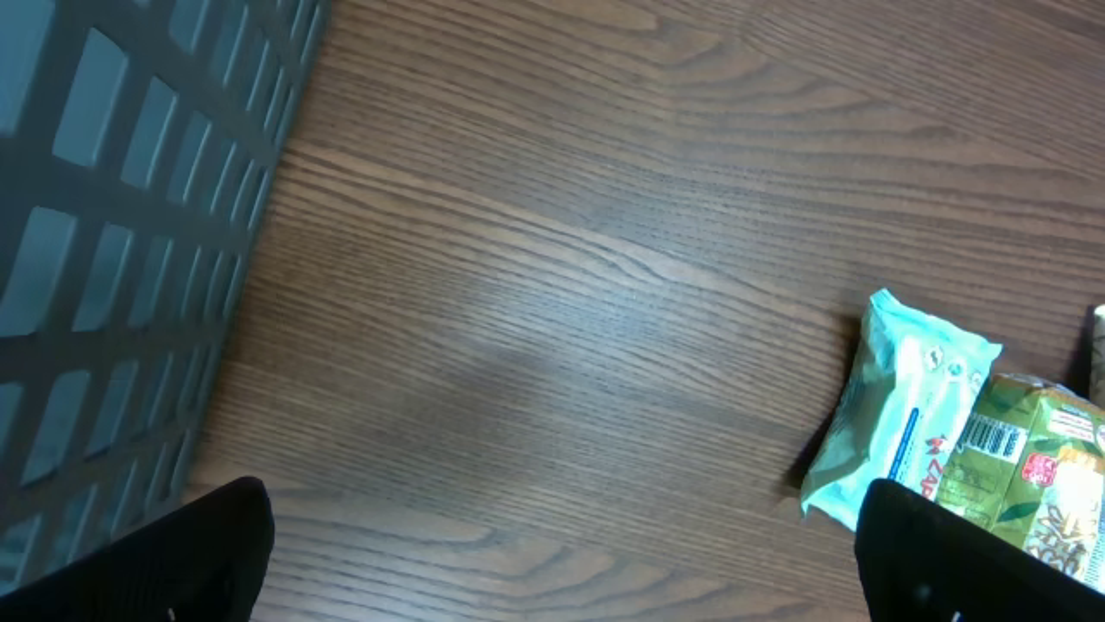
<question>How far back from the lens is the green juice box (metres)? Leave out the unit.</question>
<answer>0.290</answer>
